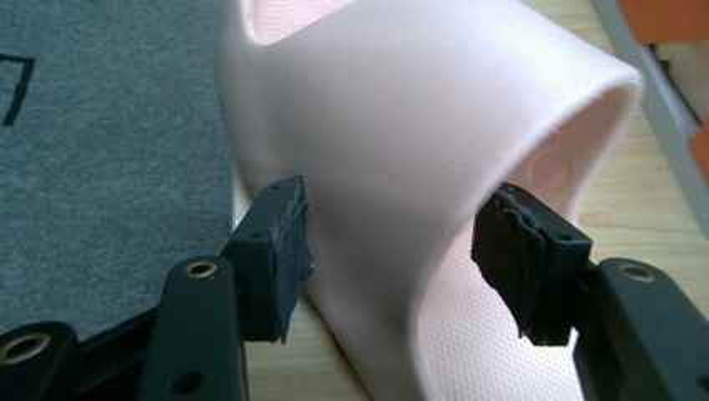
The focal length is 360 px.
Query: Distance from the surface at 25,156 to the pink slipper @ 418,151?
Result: About 915 mm.
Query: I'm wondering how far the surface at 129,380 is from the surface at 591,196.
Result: About 207 mm.
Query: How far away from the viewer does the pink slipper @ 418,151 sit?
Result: About 92 mm.
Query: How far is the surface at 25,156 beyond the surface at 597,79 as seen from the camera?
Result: About 630 mm.
